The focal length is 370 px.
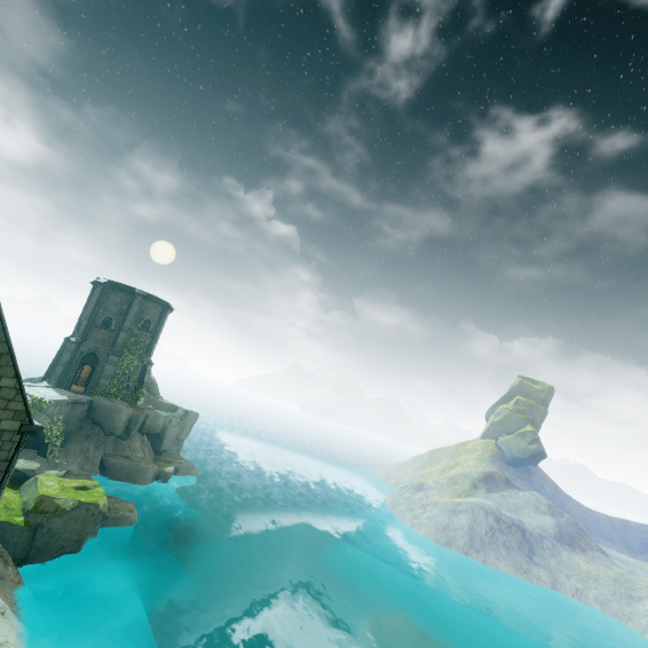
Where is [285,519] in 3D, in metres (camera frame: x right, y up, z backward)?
(-4.73, -24.59, -45.32)

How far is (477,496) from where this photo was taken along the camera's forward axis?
4301cm

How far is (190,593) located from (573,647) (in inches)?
1118

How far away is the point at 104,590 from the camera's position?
17035 millimetres

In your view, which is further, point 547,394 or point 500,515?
point 547,394

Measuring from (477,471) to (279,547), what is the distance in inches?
1056

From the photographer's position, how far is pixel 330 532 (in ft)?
141

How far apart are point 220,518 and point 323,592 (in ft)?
54.8

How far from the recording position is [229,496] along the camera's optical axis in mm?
58292

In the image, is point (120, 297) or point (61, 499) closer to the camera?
point (61, 499)

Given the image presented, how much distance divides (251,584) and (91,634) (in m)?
23.5

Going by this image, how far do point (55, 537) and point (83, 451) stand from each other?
14071mm

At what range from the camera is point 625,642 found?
27.5 m

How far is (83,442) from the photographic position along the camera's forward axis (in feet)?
92.2

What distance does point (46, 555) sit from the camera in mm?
15370

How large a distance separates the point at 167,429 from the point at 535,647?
34.4 metres

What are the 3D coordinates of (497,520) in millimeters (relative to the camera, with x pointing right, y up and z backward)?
(18355, -20853, -37824)

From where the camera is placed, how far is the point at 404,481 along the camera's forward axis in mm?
62859

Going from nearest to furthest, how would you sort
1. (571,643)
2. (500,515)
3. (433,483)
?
(571,643) → (500,515) → (433,483)

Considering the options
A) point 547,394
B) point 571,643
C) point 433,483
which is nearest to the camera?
point 571,643

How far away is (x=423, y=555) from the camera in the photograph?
114 feet

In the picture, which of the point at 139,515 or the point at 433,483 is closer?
the point at 139,515

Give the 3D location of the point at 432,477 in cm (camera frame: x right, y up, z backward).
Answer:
(1755, -2506, -5821)
